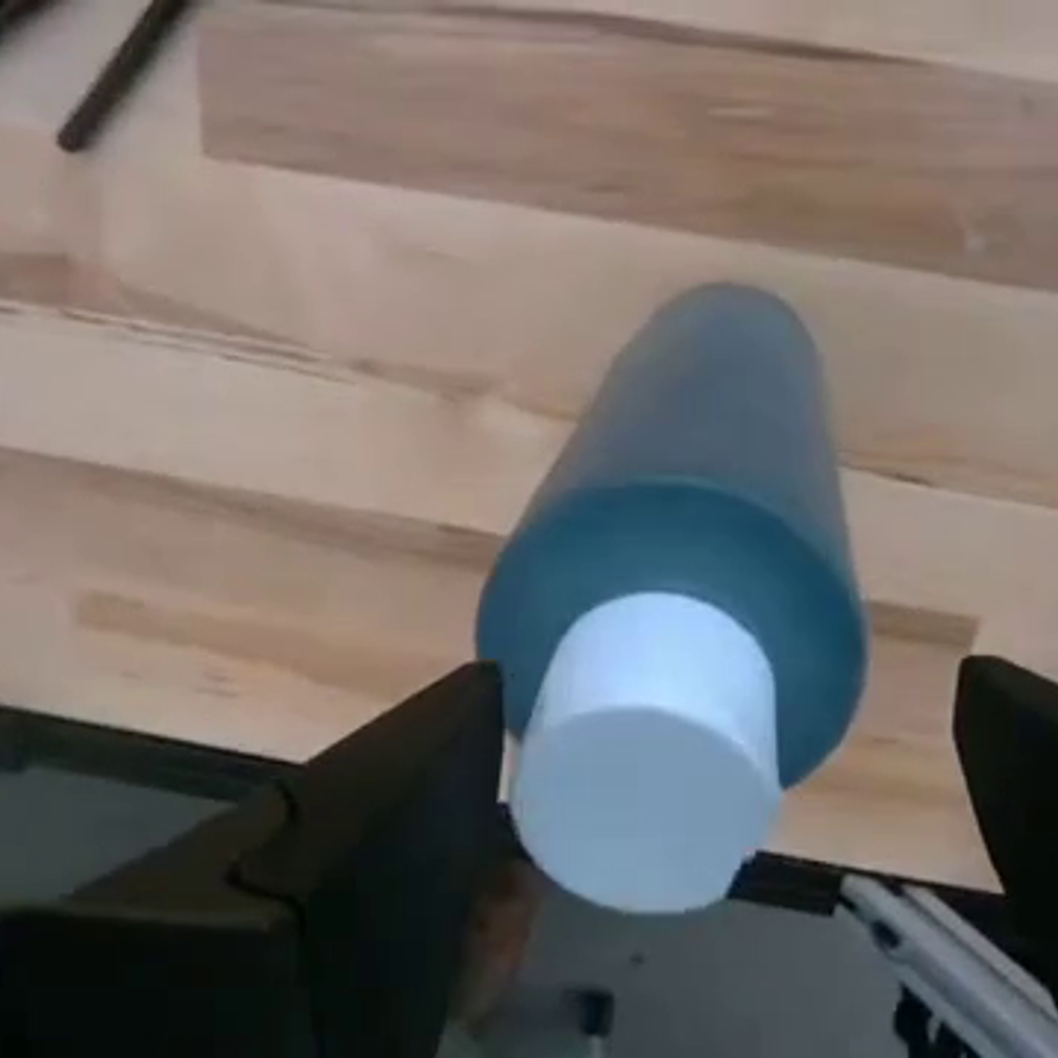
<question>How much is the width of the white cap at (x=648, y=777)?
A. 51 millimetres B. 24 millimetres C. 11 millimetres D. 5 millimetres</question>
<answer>B. 24 millimetres</answer>
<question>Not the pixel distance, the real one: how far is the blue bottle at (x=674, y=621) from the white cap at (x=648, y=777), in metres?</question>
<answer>0.017 metres</answer>
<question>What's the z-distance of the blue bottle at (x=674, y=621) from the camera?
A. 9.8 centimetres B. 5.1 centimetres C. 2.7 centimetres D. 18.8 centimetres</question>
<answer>A. 9.8 centimetres</answer>
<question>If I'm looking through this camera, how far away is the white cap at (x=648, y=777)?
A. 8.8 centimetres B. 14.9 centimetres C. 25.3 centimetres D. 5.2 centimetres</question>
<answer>A. 8.8 centimetres</answer>
